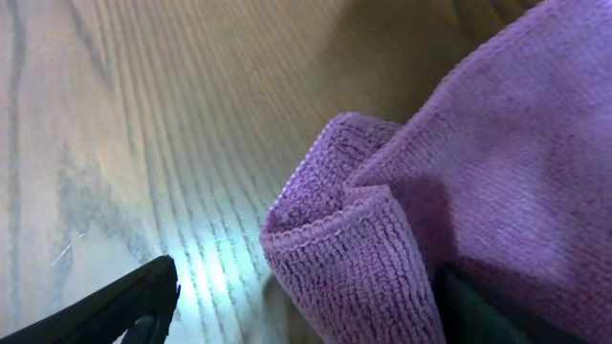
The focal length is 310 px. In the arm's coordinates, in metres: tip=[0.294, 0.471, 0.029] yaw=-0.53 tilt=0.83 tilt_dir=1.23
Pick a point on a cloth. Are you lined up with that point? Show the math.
Cloth: pixel (472, 187)
Going straight down, the gripper lands at: (302, 284)
Error right in the picture ≈ 0.053 m
Error up in the picture ≈ 0.028 m
Picture right, in the arm's axes = (cos(yaw), sin(yaw)) = (cos(-0.53), sin(-0.53)) = (0.863, -0.506)
Picture up, in the arm's axes = (-sin(yaw), cos(yaw)) = (0.506, 0.863)
Move = error right · picture right + error up · picture up = 0.053 · (0.863, -0.506) + 0.028 · (0.506, 0.863) = (0.060, -0.003) m
Target = tip + move = (0.294, 0.471) + (0.060, -0.003) = (0.354, 0.468) m
Length of the move = √(0.060² + (-0.003)²) = 0.060 m
Lined up (within 0.02 m)? 0.060 ≥ 0.02, so no
